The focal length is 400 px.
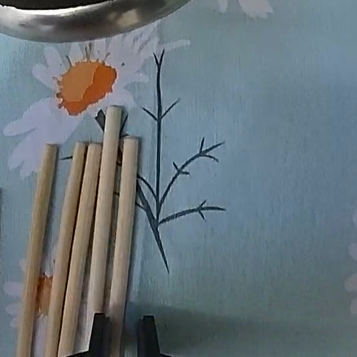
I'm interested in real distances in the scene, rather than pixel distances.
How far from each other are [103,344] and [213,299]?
0.04 metres

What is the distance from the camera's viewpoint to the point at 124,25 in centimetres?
13.5

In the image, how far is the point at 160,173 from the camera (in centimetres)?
12.8

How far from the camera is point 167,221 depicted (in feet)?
0.41

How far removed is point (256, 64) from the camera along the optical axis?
13.0 centimetres

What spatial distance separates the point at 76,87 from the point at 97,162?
0.03 metres

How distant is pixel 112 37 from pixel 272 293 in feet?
0.34

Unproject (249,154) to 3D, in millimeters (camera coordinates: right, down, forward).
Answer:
(23, -8, 127)

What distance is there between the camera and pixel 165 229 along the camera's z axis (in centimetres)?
12.6

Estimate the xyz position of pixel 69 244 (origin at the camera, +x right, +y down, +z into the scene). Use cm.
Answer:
(-3.6, 2.2, 12.7)

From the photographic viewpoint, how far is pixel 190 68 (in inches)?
5.19

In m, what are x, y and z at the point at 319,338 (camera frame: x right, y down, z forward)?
(0.048, 0.050, 0.117)

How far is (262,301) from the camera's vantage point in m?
0.12

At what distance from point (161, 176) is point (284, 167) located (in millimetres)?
40

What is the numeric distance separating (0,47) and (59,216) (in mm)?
73

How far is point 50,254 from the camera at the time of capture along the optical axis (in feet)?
0.42

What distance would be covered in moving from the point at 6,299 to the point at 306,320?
10.5 centimetres

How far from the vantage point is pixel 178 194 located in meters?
0.13

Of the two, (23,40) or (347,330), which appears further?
(23,40)
